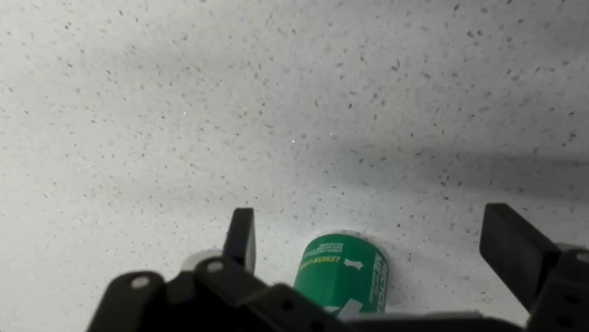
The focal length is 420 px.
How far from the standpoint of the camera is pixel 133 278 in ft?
0.355

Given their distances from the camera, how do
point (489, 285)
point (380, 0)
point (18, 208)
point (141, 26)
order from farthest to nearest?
point (18, 208), point (489, 285), point (141, 26), point (380, 0)

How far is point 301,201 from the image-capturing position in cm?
26.7

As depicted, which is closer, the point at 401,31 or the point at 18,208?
the point at 401,31

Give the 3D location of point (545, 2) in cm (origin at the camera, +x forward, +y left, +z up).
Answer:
(17.5, -10.2, 6.6)

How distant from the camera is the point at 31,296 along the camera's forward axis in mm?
433

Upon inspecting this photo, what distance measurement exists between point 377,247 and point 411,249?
2.1 cm

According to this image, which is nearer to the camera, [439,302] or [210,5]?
[210,5]

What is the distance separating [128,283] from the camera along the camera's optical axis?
0.106m

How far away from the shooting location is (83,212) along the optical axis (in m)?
0.330

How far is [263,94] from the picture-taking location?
23.0 cm

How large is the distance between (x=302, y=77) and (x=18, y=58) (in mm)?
178

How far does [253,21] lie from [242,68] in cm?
2.6

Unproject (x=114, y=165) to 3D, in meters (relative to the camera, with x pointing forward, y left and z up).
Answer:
(0.290, 0.124, 0.001)

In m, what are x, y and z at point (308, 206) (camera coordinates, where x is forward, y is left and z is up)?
(0.268, -0.009, -0.026)

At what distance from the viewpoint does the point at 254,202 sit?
0.278m

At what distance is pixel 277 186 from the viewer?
0.868 feet

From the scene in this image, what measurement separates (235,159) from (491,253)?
156 millimetres

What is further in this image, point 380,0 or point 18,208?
point 18,208

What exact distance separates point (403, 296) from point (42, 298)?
364mm

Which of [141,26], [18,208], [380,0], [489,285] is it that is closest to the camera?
[380,0]

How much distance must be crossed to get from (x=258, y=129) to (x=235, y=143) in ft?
0.064

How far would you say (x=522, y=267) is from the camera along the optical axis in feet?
0.432
